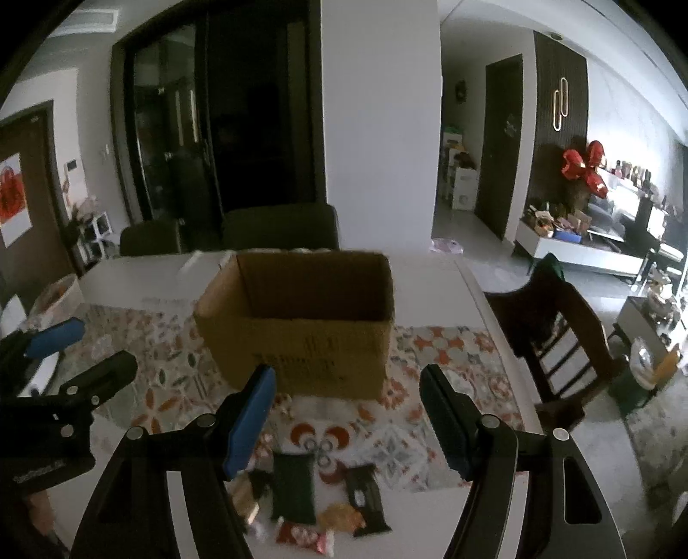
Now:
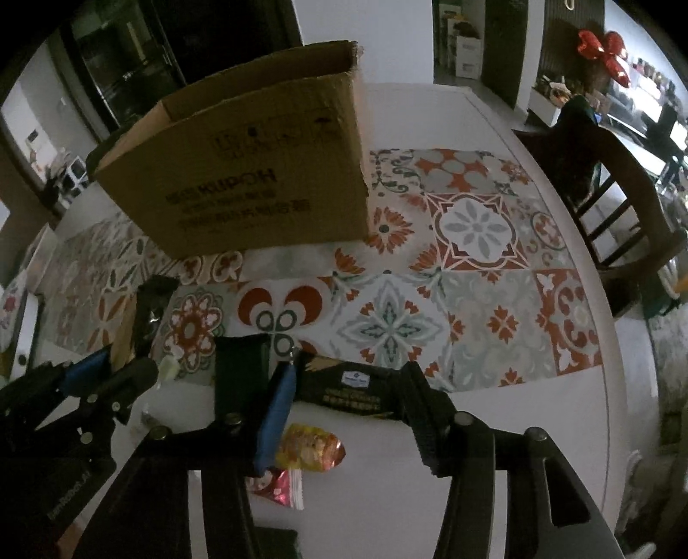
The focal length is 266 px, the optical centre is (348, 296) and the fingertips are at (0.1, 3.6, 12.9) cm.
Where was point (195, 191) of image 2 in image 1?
[275, 357]
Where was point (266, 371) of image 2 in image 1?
[312, 477]
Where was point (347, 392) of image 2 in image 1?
[366, 490]
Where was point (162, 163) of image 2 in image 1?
[261, 337]
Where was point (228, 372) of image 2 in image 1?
[286, 474]
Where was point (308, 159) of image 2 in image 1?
[355, 359]
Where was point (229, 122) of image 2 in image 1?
[317, 333]
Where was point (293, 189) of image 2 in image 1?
[341, 371]
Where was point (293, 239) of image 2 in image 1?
[330, 394]
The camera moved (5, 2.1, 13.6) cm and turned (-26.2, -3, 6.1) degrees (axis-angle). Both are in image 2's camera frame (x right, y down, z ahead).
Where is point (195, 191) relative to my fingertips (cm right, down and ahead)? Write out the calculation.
Match in image 1: (275, 357)
Lens distortion: too large to triangulate
Estimated depth ≈ 16.7 cm
Right of the camera ≈ -11.7 cm
Down from the camera ≈ -8.0 cm
From the fingertips = (right, down, depth) - fingertips = (-11.7, -8.0, 16.7) - (0.1, 3.6, 12.9) = (-11.8, -11.6, 3.8) cm
If I closed now, would that point be between the fingertips? no
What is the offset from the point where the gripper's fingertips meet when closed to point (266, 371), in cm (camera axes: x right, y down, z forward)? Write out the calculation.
Match in image 1: (312, 477)
Lens distortion: noticeable, but triangulation still works here
Without the rotation = (312, 477) rotated by (26.2, 3, -6.1) degrees = (341, 335)
Disparity in x = 341 - 266 = 75 px
Pixels from centre = 341 - 348 = -7 px
Depth = (focal length × move right - pixels from centre × move ahead) / disparity = (266 × 5 - (-7) × 13.6) / 75 = (1330 - (-95.2)) / 75 = 1425.2 / 75 = 19.0 cm
Right of the camera ≈ -6.2 cm
Down from the camera ≈ 5.7 cm
From the fingertips = (right, down, depth) - fingertips = (-6.2, 5.7, 19.0) - (0.1, 3.6, 12.9) = (-6.3, 2.1, 6.1) cm
If I closed now, would that point be between the fingertips? no
